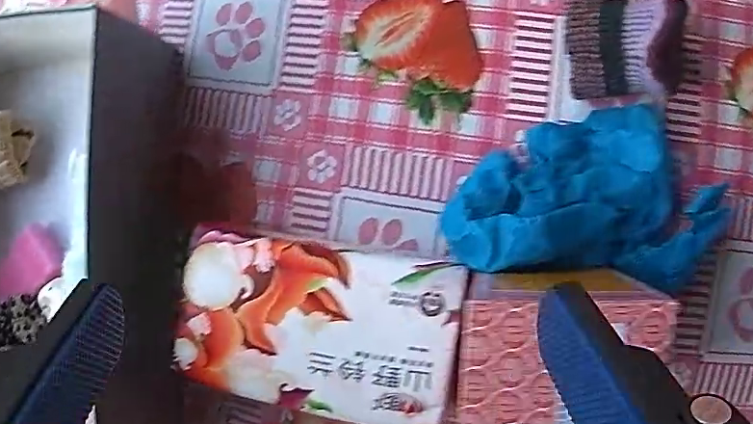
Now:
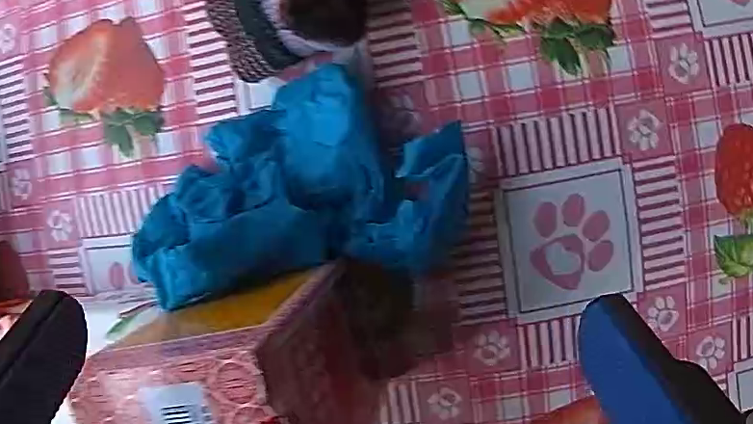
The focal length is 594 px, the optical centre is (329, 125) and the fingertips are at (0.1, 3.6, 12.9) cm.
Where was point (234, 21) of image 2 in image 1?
[593, 43]
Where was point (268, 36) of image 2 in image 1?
[618, 66]
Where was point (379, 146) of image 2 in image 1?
[672, 183]
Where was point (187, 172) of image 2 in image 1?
[499, 155]
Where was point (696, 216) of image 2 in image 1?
out of view
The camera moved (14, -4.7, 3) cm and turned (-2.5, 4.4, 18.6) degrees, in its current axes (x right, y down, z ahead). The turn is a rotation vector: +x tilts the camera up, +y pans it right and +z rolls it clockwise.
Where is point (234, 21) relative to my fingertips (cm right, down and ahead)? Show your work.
In image 1: (593, 43)
Lens distortion: too large to triangulate
Estimated depth ~ 27.3 cm
Right of the camera = (x - centre x) * depth / focal length = (234 - 329) * 27.3 / 594 = -4.4 cm
Down from the camera = (y - centre y) * depth / focal length = (21 - 125) * 27.3 / 594 = -4.8 cm
From the fingertips = (right, down, depth) - fingertips = (-4.4, -4.8, 27.3) - (0.1, 3.6, 12.9) = (-4.5, -8.4, 14.4) cm
Between the fingers? no
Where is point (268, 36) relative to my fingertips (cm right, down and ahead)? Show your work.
In image 1: (618, 66)
Lens distortion: too large to triangulate
Estimated depth ~ 26.9 cm
Right of the camera = (x - centre x) * depth / focal length = (268 - 329) * 26.9 / 594 = -2.8 cm
Down from the camera = (y - centre y) * depth / focal length = (36 - 125) * 26.9 / 594 = -4.0 cm
From the fingertips = (right, down, depth) - fingertips = (-2.8, -4.0, 26.9) - (0.1, 3.6, 12.9) = (-2.9, -7.6, 14.0) cm
Between the fingers? no
